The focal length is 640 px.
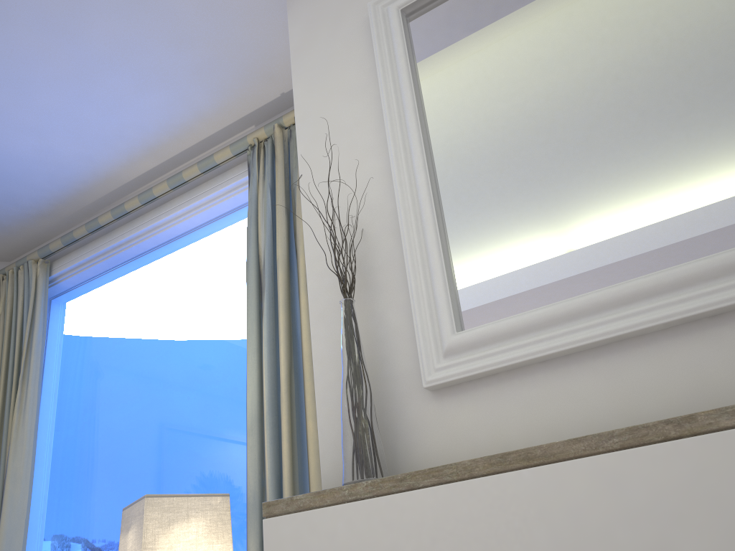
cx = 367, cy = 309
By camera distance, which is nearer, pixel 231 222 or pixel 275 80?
pixel 275 80

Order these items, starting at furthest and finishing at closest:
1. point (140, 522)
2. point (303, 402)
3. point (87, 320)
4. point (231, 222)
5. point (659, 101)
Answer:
point (87, 320) → point (231, 222) → point (303, 402) → point (140, 522) → point (659, 101)

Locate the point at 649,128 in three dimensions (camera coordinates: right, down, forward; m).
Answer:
(0.47, -0.30, 1.05)

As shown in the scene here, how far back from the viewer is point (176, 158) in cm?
235

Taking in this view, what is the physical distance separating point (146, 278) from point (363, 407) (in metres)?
1.61

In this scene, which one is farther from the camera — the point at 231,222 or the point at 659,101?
the point at 231,222

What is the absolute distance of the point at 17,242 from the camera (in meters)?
2.74

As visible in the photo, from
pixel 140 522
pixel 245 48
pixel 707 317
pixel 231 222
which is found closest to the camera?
pixel 707 317

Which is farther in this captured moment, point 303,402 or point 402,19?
point 303,402

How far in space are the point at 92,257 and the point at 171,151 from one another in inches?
22.6

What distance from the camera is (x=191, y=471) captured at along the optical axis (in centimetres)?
201

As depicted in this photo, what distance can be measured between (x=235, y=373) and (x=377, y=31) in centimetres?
112

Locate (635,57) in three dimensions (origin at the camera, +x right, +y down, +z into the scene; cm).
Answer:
(46, -44, 110)

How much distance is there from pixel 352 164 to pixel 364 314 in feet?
1.18

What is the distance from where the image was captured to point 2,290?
8.77ft

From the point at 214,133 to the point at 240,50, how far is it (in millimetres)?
394

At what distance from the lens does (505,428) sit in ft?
3.40

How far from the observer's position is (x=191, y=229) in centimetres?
238

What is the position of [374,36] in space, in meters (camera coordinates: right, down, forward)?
(0.02, -0.62, 1.44)

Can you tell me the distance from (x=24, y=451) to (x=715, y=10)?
2445 mm

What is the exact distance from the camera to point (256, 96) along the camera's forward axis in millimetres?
2103

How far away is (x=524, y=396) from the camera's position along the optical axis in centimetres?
104

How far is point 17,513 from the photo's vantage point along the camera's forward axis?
2.23m
